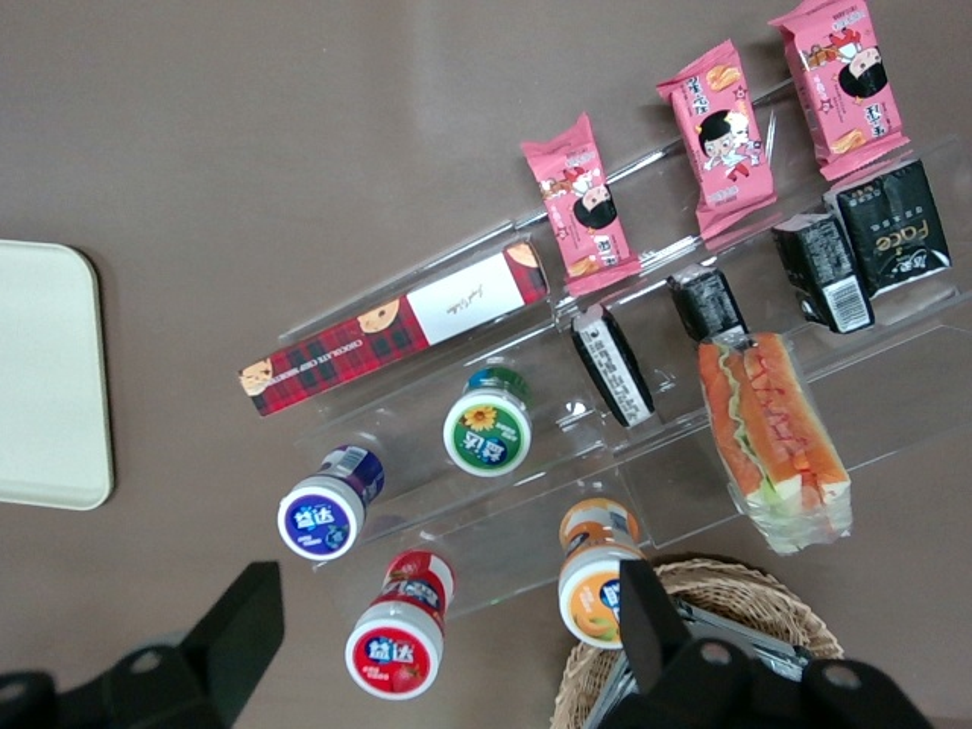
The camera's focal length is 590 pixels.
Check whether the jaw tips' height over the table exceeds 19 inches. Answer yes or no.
No
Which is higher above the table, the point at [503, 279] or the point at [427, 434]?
point at [503, 279]
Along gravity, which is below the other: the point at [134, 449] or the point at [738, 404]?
point at [134, 449]
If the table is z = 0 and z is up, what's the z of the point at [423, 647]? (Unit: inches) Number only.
9.1
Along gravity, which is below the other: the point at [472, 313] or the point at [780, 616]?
point at [780, 616]
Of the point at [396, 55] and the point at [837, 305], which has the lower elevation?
point at [396, 55]
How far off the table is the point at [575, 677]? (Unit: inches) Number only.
2.0
